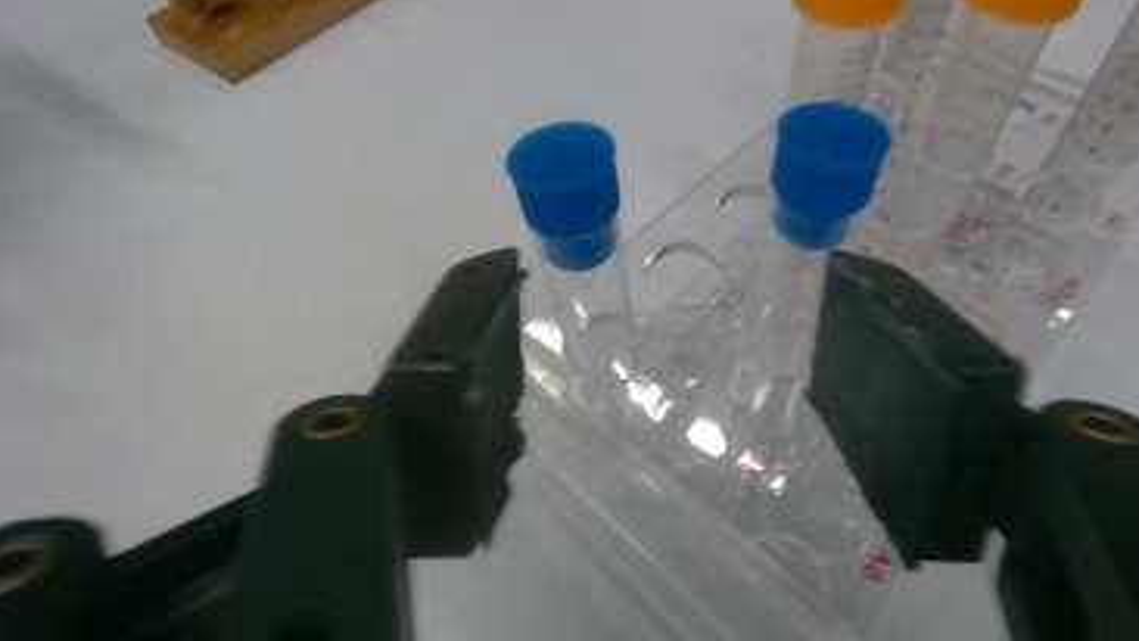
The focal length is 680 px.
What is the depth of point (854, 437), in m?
0.089
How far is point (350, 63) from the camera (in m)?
0.326
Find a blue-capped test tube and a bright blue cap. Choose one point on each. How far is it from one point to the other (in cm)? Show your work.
Blue-capped test tube: pixel (561, 160), depth ≈ 9.7 cm
Bright blue cap: pixel (829, 150), depth ≈ 9.6 cm
Difference in the image plane ≈ 3.8 cm
Depth difference = 9.7 − 9.6 = 0.1 cm
Distance = √(difference in the image plane² + depth difference²) = √(3.8² + 0.1²) = 3.8 cm
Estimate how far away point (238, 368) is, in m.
0.219
